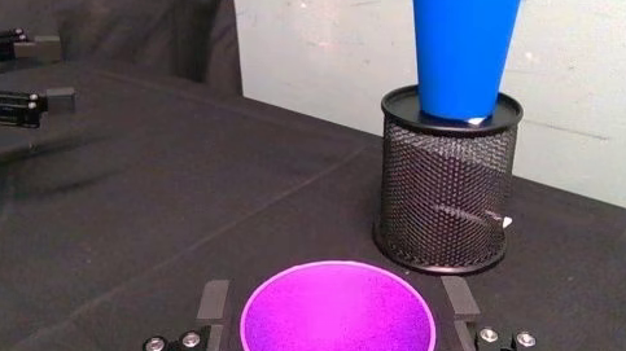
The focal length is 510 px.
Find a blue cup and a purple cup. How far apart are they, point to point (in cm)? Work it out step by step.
Blue cup: pixel (463, 7), depth ≈ 26.6 cm
Purple cup: pixel (340, 330), depth ≈ 20.5 cm
Difference across the image ≈ 16.1 cm
Depth difference = 26.6 - 20.5 = 6.1 cm
Distance = √(difference across the image² + depth difference²) = √(16.1² + 6.1²) = 17.2 cm
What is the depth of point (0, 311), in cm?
29.3
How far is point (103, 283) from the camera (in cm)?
31.5
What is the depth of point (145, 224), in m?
0.38
